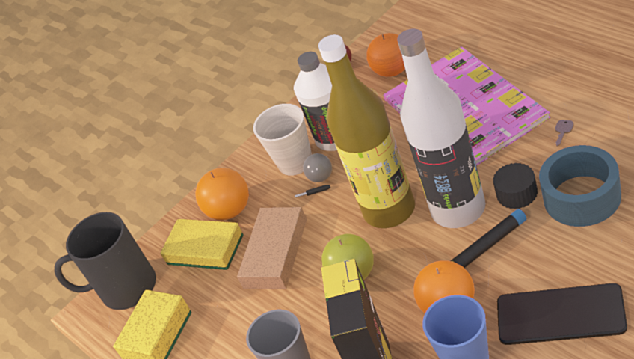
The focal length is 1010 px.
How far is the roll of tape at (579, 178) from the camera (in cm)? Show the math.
Real size ≈ 10.9 cm
Edge pixels: (574, 145), (587, 225)
Size in pixels = √((587 - 574)² + (225 - 145)²) = 81 px
Depth = focal length × real size / size in pixels = 1010 × 10.9 / 81 = 135.9 cm
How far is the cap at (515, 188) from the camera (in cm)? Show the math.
Real size ≈ 6.3 cm
Edge pixels: (510, 163), (519, 208)
Size in pixels = √((519 - 510)² + (208 - 163)²) = 46 px
Depth = focal length × real size / size in pixels = 1010 × 6.3 / 46 = 138.3 cm
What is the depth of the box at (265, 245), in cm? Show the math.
Real size ≈ 7.0 cm
Edge pixels: (249, 241), (295, 254)
Size in pixels = √((295 - 249)² + (254 - 241)²) = 48 px
Depth = focal length × real size / size in pixels = 1010 × 7.0 / 48 = 147.3 cm
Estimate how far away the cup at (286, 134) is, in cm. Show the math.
Real size ≈ 9.5 cm
Edge pixels: (269, 108), (304, 161)
Size in pixels = √((304 - 269)² + (161 - 108)²) = 64 px
Depth = focal length × real size / size in pixels = 1010 × 9.5 / 64 = 149.9 cm
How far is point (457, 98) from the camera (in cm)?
124.2
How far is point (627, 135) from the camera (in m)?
1.38
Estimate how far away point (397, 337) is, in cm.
126.0
